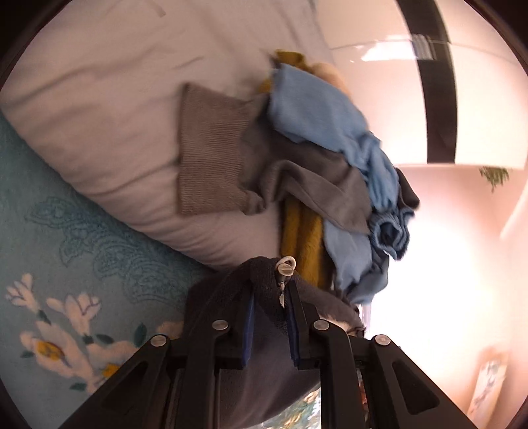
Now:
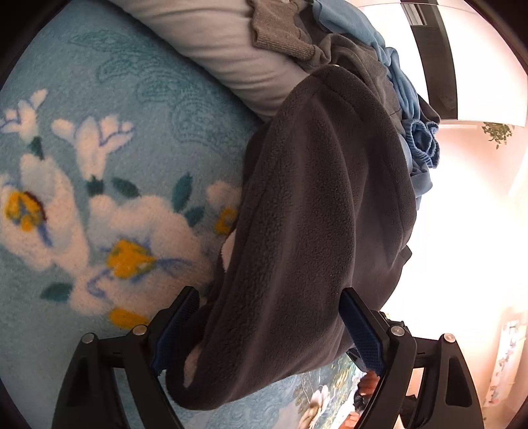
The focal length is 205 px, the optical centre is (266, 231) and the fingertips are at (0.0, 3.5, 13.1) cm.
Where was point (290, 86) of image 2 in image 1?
[223, 241]
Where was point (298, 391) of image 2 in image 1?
out of view
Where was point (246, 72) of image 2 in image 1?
[178, 240]
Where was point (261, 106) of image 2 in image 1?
[197, 258]
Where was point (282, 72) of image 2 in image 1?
[215, 229]
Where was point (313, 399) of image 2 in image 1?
out of view
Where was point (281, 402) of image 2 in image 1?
out of view
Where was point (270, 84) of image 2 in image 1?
[201, 245]
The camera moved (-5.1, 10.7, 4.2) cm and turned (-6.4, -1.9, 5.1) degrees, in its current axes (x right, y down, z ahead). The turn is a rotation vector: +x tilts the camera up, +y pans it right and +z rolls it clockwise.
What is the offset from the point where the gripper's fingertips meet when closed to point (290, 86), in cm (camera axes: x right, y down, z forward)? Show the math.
Same point in image 1: (223, 241)
Lens distortion: too large to triangulate
Depth by eye ≈ 13.3 cm
Right of the camera ≈ 2.0 cm
Down from the camera ≈ -11.6 cm
From the fingertips = (right, down, depth) - fingertips = (2.0, -11.6, 13.3) - (0.0, 3.5, 13.1) = (2.0, -15.1, 0.2) cm
Between the fingers? no
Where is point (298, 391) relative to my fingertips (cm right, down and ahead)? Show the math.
Same point in image 1: out of view, so can't triangulate
Depth by eye ≈ 18.7 cm
Right of the camera ≈ 3.9 cm
Down from the camera ≈ 19.1 cm
From the fingertips = (right, down, depth) - fingertips = (3.9, 19.1, 18.7) - (0.0, 3.5, 13.1) = (3.9, 15.6, 5.6) cm
Between the fingers? no
